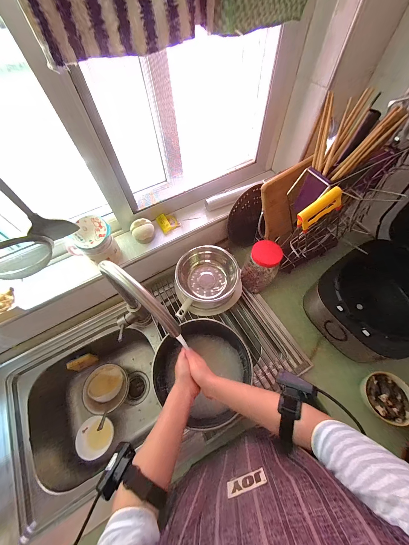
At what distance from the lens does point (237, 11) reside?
1.029 ft

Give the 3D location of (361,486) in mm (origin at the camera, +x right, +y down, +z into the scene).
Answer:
(178, 243, 234)

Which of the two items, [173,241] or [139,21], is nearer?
[139,21]

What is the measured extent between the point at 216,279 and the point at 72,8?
592 mm

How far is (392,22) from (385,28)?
13 mm

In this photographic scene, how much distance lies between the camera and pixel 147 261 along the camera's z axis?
708 mm

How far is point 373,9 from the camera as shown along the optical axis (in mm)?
483

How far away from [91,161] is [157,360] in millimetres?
479

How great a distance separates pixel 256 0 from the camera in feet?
1.023

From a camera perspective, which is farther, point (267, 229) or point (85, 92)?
point (267, 229)

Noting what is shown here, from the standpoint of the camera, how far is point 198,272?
69.4 centimetres

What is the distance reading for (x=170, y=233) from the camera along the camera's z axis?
64.4 centimetres

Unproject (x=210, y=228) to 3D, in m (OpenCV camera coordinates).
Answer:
(0.021, -0.145, 0.686)

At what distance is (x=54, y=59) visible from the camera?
263 mm

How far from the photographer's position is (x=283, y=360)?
61.1 cm

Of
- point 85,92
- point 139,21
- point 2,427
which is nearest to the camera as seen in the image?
point 139,21

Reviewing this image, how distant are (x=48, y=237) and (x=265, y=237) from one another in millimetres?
580

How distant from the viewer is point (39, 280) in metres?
0.608

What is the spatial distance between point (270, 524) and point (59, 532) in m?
0.660

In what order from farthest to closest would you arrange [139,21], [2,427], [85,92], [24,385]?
[24,385]
[2,427]
[85,92]
[139,21]

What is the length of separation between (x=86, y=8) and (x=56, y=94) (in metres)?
0.151

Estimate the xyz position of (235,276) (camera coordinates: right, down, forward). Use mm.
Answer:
(95, 12, 643)

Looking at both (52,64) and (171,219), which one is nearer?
(52,64)
